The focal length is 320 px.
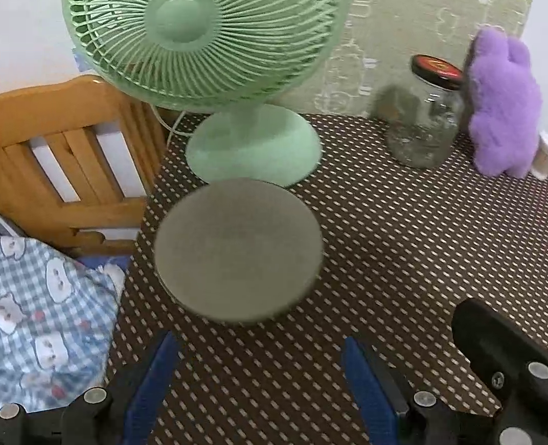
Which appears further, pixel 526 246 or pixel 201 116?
pixel 201 116

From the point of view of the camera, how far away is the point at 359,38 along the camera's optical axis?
360mm

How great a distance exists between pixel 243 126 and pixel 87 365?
0.448m

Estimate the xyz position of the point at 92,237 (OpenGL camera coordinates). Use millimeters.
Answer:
(-427, -28, -654)

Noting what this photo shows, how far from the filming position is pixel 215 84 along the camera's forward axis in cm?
21.3

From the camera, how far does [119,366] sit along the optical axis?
222 millimetres

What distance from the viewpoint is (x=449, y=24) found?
0.323 metres

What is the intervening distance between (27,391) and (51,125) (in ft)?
1.433

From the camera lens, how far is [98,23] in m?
0.169

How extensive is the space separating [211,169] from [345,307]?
212 millimetres

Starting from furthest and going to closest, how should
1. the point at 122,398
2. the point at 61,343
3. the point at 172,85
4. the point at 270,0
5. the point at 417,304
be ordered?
the point at 61,343, the point at 417,304, the point at 172,85, the point at 270,0, the point at 122,398

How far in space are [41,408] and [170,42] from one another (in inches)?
19.38

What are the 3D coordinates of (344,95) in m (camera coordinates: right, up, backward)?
(0.105, 0.189, -0.433)

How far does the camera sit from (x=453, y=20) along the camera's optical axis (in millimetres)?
317

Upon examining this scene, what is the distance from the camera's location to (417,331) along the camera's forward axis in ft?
0.806

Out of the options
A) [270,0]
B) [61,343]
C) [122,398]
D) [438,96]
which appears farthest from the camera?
[61,343]

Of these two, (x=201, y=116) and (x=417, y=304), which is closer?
(x=417, y=304)

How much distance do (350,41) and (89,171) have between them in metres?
0.476

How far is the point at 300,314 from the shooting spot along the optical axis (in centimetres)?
25.8

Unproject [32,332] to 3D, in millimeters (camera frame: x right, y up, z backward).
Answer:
(-443, -193, -426)

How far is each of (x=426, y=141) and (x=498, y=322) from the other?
0.314 meters

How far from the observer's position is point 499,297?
26.3 centimetres

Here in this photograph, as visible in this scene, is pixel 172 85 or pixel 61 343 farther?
pixel 61 343
